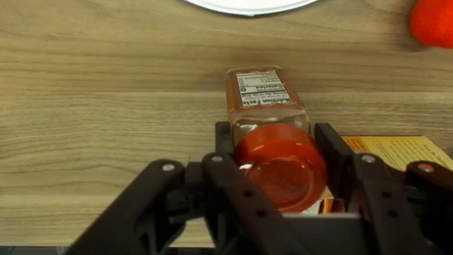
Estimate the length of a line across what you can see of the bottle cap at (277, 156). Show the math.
Real size ≈ 4.3 cm
Endpoints: (252, 130), (319, 198)
Size in pixels = √((319 − 252)² + (198 − 130)²) = 95 px
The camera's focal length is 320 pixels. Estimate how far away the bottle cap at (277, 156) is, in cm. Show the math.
Depth = focal length × real size / size in pixels = 320 × 4.3 / 95 = 14.5 cm
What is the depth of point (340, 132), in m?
0.278
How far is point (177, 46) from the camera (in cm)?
25.1
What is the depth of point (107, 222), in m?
0.091
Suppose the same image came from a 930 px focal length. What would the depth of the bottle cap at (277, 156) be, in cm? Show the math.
Depth = focal length × real size / size in pixels = 930 × 4.3 / 95 = 42.1 cm
